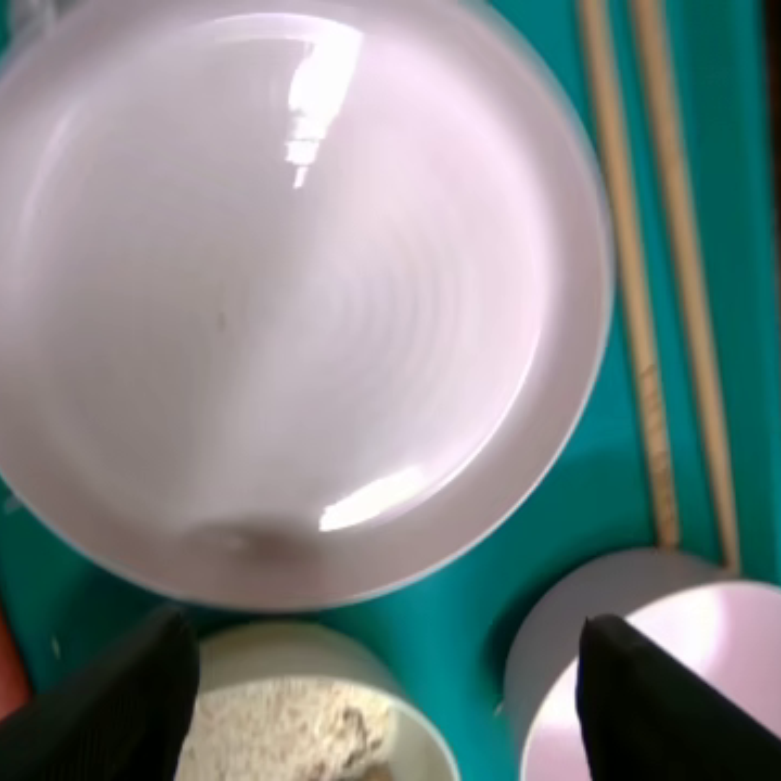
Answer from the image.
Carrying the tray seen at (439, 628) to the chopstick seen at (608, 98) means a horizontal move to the right in the frame.
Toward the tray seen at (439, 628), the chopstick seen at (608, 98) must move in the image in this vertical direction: down.
